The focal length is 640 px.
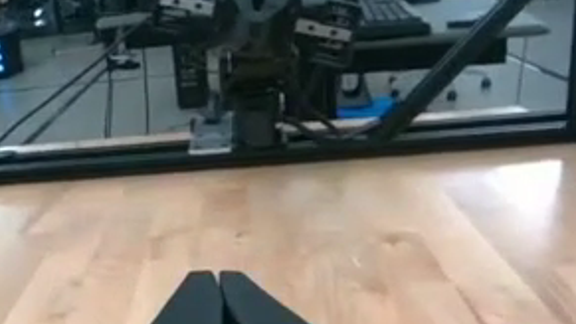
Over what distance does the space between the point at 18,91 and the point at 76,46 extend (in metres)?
0.597

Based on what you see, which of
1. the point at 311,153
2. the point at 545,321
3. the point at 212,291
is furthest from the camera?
the point at 311,153

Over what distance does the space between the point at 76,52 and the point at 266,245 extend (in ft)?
15.584

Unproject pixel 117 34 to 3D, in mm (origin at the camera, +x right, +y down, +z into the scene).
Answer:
(-333, -249, 1223)

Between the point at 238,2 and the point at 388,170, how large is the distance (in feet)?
0.912

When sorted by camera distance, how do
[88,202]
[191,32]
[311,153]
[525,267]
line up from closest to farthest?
1. [525,267]
2. [191,32]
3. [88,202]
4. [311,153]

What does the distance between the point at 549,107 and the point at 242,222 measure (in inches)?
17.54

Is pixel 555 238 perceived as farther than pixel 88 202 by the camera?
No

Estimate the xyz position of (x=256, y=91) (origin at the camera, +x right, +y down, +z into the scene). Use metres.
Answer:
(-0.040, -0.081, 0.761)

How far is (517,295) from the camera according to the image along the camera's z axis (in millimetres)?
476

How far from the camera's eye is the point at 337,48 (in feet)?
1.964

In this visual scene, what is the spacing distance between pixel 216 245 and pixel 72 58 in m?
4.690

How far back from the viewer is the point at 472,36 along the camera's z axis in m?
0.756

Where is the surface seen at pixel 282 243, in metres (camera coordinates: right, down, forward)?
(-0.008, 0.072, 0.565)

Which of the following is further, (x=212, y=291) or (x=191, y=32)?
(x=191, y=32)

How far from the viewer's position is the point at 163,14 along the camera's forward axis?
1.897ft

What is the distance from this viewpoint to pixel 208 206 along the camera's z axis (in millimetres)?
652

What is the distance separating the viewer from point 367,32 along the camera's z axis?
1.166 metres

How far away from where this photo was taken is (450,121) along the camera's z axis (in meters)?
0.833

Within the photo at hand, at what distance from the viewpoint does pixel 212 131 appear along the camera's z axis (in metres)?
0.828

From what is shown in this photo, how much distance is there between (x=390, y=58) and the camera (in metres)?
1.173

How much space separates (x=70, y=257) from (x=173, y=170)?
22.8cm

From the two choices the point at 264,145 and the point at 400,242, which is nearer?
the point at 400,242
